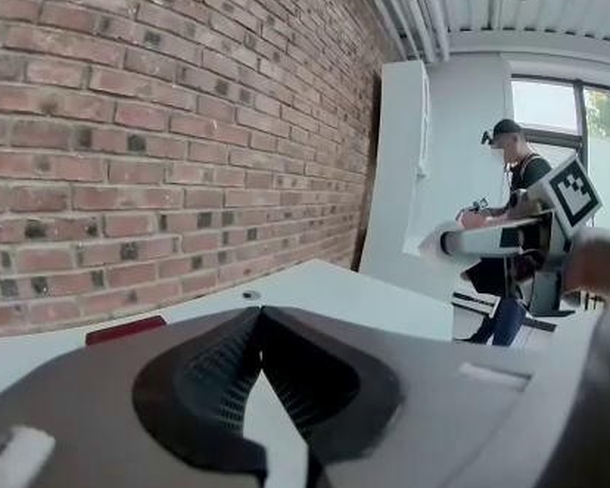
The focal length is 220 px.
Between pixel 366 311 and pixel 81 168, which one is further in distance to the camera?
pixel 366 311

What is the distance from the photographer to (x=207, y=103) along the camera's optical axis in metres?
0.433

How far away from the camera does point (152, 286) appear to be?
0.465 m

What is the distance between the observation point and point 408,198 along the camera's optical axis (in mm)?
1278

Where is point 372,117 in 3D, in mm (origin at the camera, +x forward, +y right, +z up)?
(1312, 470, 811)

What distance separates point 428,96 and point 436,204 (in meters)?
1.248

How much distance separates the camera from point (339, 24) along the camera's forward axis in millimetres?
789

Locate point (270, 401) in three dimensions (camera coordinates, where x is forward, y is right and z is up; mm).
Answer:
(352, -49, -273)

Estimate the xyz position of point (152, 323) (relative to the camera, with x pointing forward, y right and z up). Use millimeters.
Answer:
(381, -295, -173)

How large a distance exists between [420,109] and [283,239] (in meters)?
1.124

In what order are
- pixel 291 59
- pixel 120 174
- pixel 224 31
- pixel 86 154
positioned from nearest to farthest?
pixel 86 154 < pixel 120 174 < pixel 224 31 < pixel 291 59

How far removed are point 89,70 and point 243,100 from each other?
1.288ft

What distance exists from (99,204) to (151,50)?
0.345 m

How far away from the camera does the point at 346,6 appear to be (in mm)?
807

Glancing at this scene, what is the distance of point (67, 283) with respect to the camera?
0.298 metres

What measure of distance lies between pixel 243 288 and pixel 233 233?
0.617ft

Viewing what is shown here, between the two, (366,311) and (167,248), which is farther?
(366,311)

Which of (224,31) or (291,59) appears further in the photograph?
(291,59)

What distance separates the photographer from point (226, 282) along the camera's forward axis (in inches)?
26.12

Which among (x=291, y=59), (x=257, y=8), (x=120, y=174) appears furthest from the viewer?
(x=291, y=59)

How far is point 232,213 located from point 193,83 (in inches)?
14.22

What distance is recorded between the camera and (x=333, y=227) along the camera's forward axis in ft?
3.899

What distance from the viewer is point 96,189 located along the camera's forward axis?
30.2 cm
